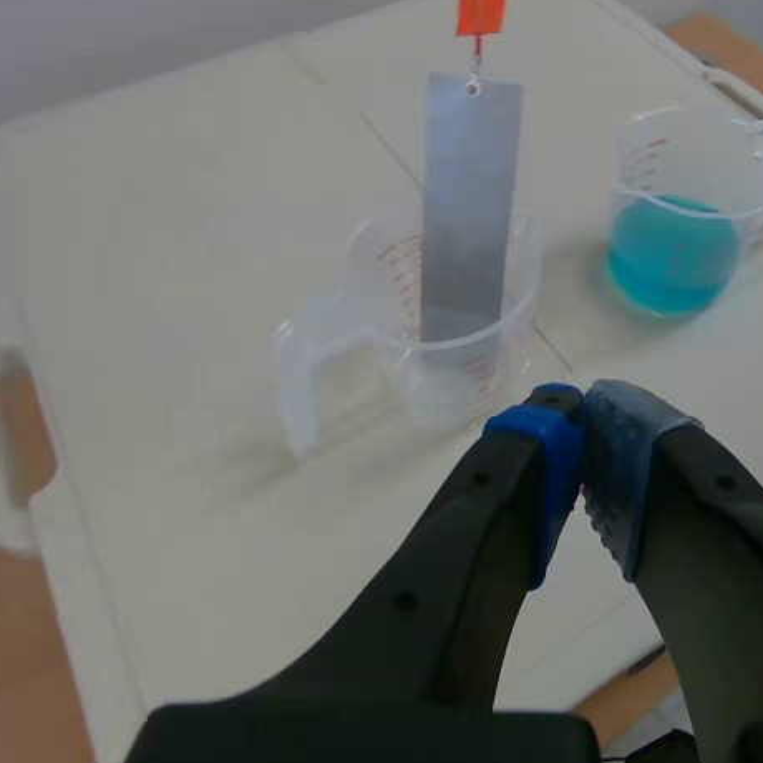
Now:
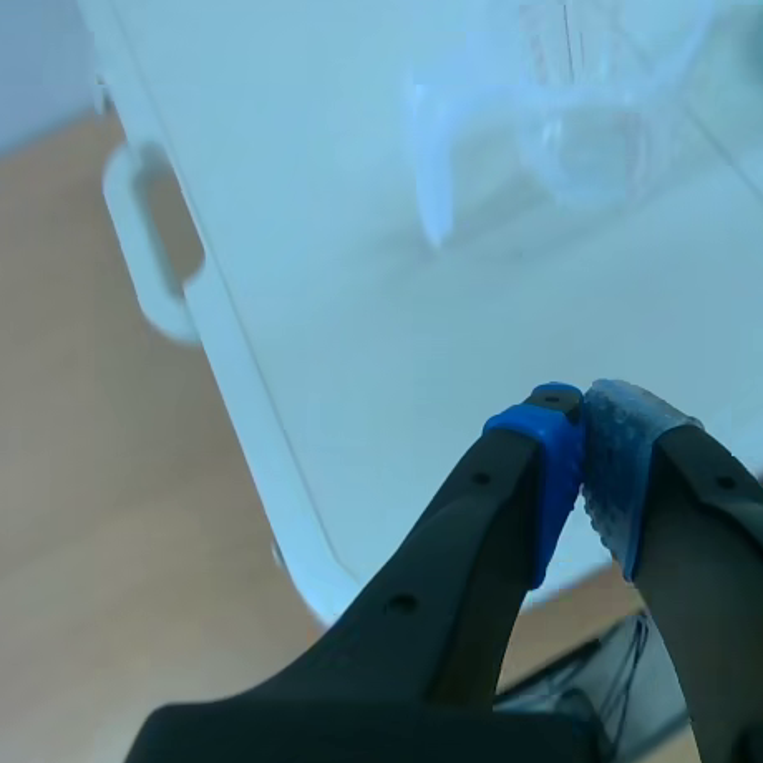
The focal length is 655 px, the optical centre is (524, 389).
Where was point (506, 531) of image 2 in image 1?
on the gripper
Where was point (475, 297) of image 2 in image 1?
[334, 510]
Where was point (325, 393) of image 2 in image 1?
[171, 617]
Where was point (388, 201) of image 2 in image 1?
[254, 413]
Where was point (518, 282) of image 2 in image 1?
[377, 494]
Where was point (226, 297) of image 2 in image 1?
[72, 513]
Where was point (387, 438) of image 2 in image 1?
[234, 664]
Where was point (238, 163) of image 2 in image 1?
[102, 372]
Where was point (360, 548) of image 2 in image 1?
out of view
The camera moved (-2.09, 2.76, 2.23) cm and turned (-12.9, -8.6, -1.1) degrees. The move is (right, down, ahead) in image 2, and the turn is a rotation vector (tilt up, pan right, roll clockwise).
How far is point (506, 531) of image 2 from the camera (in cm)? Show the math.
Same point in image 1: it moves with the camera, so can't triangulate
Depth by eye ≈ 9.0 cm
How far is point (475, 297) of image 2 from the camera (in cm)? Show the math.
Same point in image 1: (334, 510)
Lens distortion: small
With the camera's turn undone = (334, 510) rotated by (12.9, 8.6, 1.1) degrees = (438, 357)
Shift in y = 357 - 297 = 60 px
Pixels from centre = 357 - 389 = -32 px
Depth = (focal length × move down - pixels from centre × move ahead) / shift = (655 × 2.76 - (-32) × 2.23) / 60 = (1807.8 - (-71.36)) / 60 = 1879.16 / 60 = 31.3 cm
